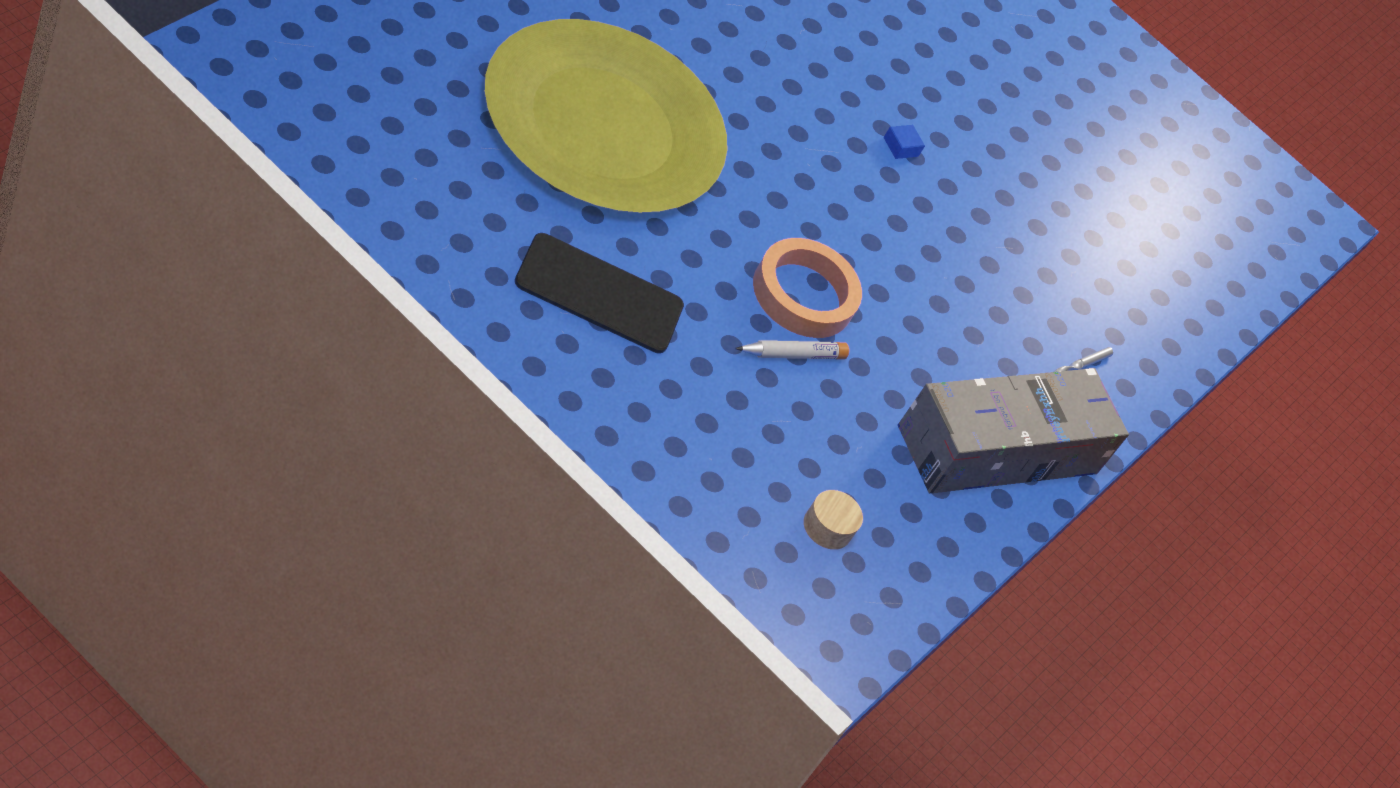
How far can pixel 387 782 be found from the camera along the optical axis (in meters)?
2.517

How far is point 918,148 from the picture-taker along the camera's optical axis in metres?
2.683

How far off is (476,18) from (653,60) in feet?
0.599

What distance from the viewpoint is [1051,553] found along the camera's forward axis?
337.6 centimetres

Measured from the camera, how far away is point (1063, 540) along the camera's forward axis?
3.397 m

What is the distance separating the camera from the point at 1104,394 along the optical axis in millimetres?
2484

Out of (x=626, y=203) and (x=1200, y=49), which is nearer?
(x=626, y=203)

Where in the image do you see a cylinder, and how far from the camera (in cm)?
[833,519], 232.6 cm

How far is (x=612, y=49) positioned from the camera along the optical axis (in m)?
2.613

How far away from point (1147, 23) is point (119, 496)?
2.128 m

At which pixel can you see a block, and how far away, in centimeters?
[904, 141], 267.5 centimeters

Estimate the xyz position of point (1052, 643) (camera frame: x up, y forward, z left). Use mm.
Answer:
(-315, 3284, -445)

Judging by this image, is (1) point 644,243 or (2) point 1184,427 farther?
(2) point 1184,427

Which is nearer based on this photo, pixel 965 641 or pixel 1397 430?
pixel 965 641

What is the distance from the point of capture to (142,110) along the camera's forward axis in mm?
2254

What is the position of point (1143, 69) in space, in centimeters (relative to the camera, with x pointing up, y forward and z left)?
(36.4, 292.1, -49.8)

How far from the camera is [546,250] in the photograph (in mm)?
2422

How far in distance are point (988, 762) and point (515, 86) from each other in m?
1.092

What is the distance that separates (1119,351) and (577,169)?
22.93 inches
